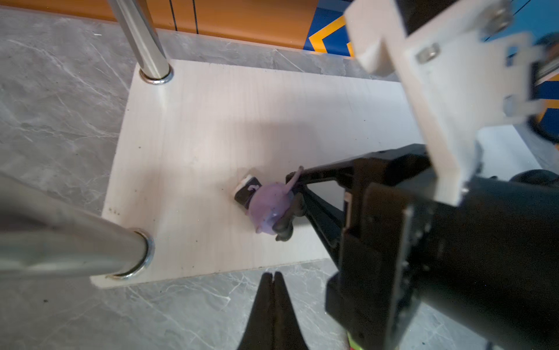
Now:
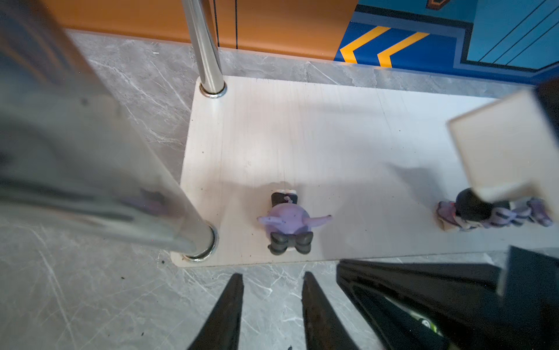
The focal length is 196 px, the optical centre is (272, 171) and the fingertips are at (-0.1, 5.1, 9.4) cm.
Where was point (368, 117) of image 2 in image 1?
[333, 106]
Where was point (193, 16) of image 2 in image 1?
out of view
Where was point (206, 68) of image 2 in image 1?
[142, 49]
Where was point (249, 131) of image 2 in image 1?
[198, 122]
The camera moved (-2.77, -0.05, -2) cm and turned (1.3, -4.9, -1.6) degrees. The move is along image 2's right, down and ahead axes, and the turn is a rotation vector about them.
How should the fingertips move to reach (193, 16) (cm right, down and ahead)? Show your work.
In image 1: out of view, so can't triangulate
Estimated depth ≈ 15.3 cm
Right of the camera ≈ -6.2 cm
Down from the camera ≈ -11.3 cm
From the fingertips = (right, down, depth) - fingertips = (-6.2, -11.3, 15.3) - (-0.1, 5.1, 9.4) = (-6.1, -16.4, 5.9) cm
If I closed now, would that point be between the fingertips? no
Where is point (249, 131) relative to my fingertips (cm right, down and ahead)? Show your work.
In image 1: (198, 122)
Lens distortion: small
Corrected for the turn = (198, 122) rotated by (-1.3, 4.9, 1.6) degrees = (218, 126)
Disparity in x = 218 - 249 = -31 px
Pixels from centre = 218 - 272 = -54 px
Depth = (focal length × move right - pixels from centre × move ahead) / disparity = (196 × (-2.77) - (-54) × (-2)) / (-31) = (-542.92 - 108) / (-31) = -650.92 / (-31) = 21.0 cm
Right of the camera ≈ -2.5 cm
Down from the camera ≈ -4.0 cm
From the fingertips = (right, down, depth) - fingertips = (-2.5, -4.0, 21.0) - (-0.1, 5.1, 9.4) = (-2.4, -9.1, 11.6) cm
If I closed now, would that point be between the fingertips? no
